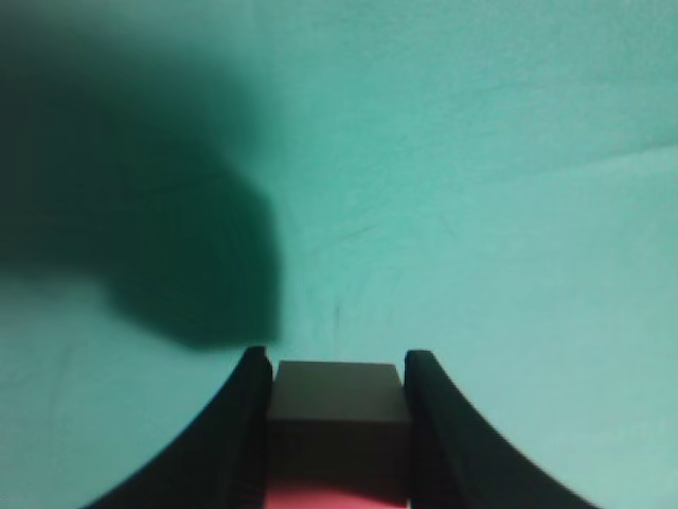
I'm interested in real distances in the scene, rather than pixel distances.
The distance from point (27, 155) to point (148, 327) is 6.0 centimeters.
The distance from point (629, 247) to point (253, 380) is 15.8 centimeters.
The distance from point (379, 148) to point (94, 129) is 8.6 centimeters.
